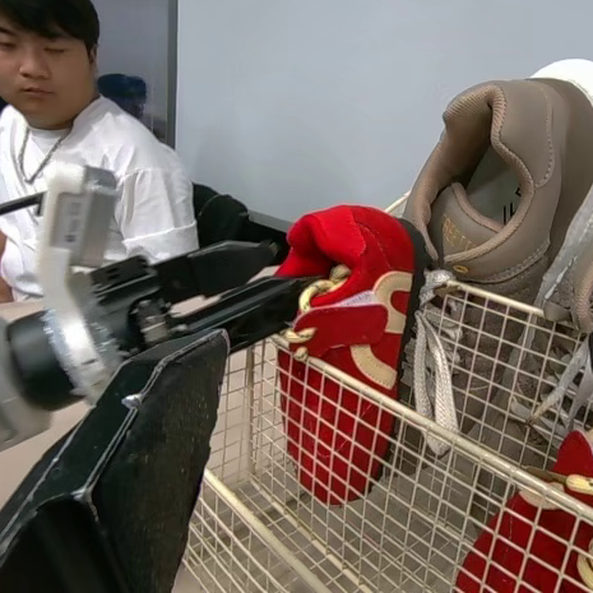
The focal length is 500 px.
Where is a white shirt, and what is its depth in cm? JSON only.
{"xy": [153, 226], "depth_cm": 87.6}
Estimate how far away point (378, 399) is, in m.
0.23
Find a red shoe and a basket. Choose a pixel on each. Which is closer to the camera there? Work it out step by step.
Red shoe: pixel (353, 322), depth ≈ 23.8 cm
Basket: pixel (325, 555), depth ≈ 30.0 cm
Depths: 23.8 < 30.0
Closer to the camera: red shoe
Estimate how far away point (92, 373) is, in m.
0.20
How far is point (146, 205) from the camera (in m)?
0.87
